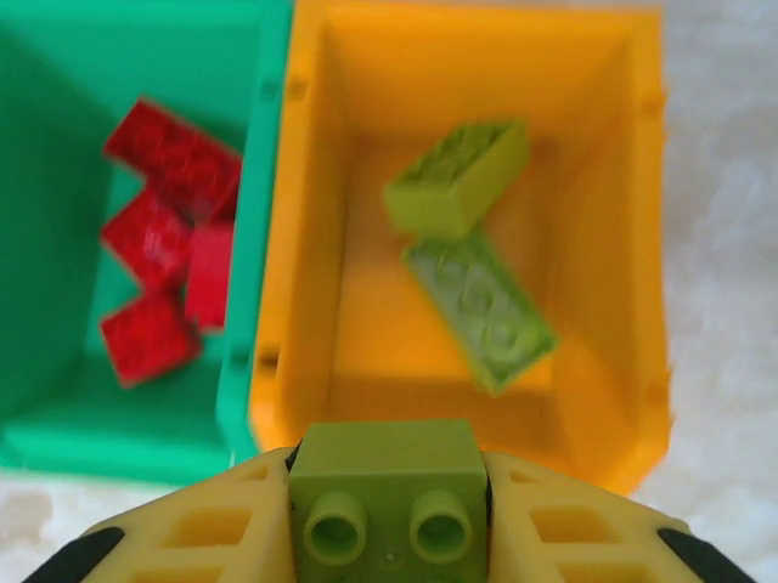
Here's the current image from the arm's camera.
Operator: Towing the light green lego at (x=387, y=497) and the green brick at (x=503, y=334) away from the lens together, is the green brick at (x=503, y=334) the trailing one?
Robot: no
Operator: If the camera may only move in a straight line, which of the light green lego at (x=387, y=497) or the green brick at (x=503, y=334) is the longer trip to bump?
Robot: the green brick
